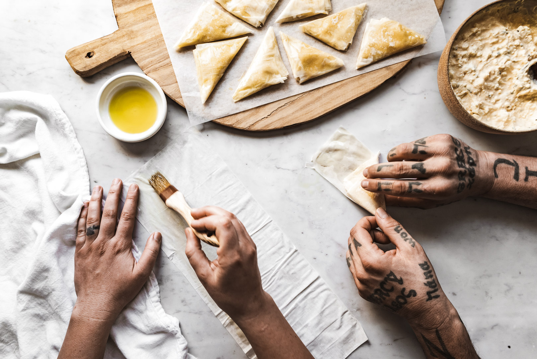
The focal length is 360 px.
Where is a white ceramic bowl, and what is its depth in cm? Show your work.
Location: (122, 84)
Edges: (97, 109), (165, 99)
Span in pixels = sqrt((165 - 97)^2 + (109 - 99)^2) = 69 px
Real span: about 8.9 cm
Depth = focal length * real span / span in pixels = 360 * 8.9 / 69 = 46.4 cm
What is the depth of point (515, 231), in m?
0.50
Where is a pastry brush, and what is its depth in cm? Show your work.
Location: (178, 204)
Edges: (152, 175), (215, 246)
Span in pixels = sqrt((215 - 152)^2 + (246 - 175)^2) = 95 px
Real span: about 12.4 cm
Depth = focal length * real span / span in pixels = 360 * 12.4 / 95 = 47.0 cm
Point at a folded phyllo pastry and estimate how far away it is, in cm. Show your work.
Location: (263, 69)
Edges: (237, 100), (277, 42)
Span in pixels = sqrt((277 - 237)^2 + (100 - 42)^2) = 70 px
Real span: about 9.3 cm
Depth = focal length * real span / span in pixels = 360 * 9.3 / 70 = 47.8 cm
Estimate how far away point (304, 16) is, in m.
0.49
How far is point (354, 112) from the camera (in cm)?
49.8
